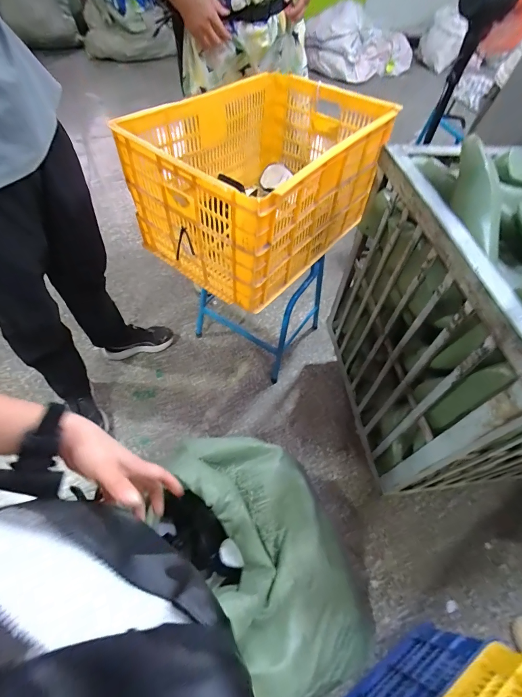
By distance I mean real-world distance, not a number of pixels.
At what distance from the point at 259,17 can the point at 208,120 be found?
11.27 inches

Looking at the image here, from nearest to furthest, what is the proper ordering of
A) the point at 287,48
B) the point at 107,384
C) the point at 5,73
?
the point at 5,73 < the point at 287,48 < the point at 107,384

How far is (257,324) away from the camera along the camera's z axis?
4.719ft

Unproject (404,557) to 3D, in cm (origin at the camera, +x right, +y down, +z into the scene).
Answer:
(42.9, 62.3, 97.0)

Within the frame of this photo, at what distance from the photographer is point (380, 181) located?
75.0 centimetres

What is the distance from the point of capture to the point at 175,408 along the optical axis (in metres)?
1.191

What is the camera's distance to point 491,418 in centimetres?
48.6

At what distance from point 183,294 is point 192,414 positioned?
0.598 meters

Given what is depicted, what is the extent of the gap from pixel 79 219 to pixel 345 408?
3.412 ft

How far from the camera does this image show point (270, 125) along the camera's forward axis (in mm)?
1009

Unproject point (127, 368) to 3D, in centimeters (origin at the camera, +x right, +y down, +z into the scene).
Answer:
(-52.8, 8.1, 128.4)

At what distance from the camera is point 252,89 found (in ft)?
2.963

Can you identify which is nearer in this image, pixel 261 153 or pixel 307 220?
pixel 307 220

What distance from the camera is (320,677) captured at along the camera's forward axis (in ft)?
2.317

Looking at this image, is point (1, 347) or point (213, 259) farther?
point (1, 347)

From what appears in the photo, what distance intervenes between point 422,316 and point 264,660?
760mm

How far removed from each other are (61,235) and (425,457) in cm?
101.1

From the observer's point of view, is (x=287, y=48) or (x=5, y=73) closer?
(x=5, y=73)

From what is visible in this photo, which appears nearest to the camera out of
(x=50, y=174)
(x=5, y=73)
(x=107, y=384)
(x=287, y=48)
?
(x=5, y=73)

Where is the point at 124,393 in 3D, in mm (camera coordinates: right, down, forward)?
(-511, 167, 1217)

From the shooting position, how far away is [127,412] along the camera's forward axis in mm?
1172

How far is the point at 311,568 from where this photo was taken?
73.9 cm

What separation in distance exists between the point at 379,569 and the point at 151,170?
3.951ft
